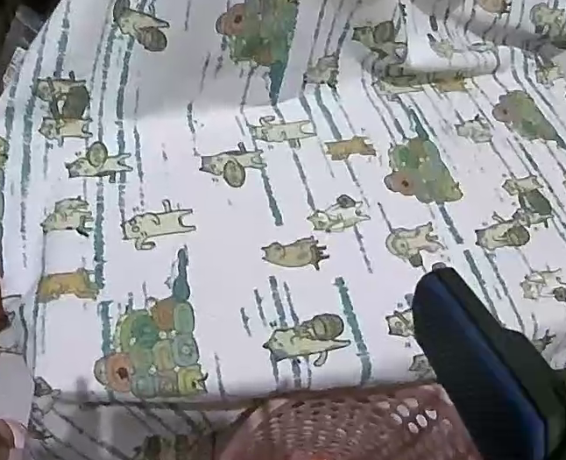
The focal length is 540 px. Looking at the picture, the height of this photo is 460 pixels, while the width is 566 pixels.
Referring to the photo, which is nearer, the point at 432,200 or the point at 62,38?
the point at 62,38

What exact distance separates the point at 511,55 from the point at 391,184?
0.816 feet

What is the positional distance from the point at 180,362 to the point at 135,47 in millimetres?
241

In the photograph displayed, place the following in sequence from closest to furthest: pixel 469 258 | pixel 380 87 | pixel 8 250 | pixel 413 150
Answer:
pixel 8 250 < pixel 469 258 < pixel 413 150 < pixel 380 87

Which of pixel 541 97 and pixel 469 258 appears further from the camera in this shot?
pixel 541 97

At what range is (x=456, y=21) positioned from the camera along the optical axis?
1.747 feet

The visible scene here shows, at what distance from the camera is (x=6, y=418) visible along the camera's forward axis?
0.541 meters

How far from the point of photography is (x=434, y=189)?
0.438 m

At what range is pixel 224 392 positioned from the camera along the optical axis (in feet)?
1.056

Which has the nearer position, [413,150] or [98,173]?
[98,173]

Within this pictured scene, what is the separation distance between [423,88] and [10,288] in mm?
421

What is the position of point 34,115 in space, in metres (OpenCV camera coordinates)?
(-0.196, -0.087, 0.388)

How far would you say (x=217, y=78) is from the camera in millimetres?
432

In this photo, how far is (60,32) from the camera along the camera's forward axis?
14.21 inches

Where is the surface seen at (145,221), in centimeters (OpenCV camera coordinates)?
(-9.9, -0.5, 38.4)

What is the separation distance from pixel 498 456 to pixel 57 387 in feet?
0.926

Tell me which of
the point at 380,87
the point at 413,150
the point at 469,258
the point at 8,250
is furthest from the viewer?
the point at 380,87

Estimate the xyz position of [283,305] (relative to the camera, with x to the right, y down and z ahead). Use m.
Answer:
(0.001, 0.050, 0.358)

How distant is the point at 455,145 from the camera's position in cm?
47.6

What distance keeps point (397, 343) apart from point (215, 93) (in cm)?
25.5

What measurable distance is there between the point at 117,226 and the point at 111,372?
0.114m

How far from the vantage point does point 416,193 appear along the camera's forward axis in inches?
17.10

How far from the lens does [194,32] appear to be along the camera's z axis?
14.95 inches
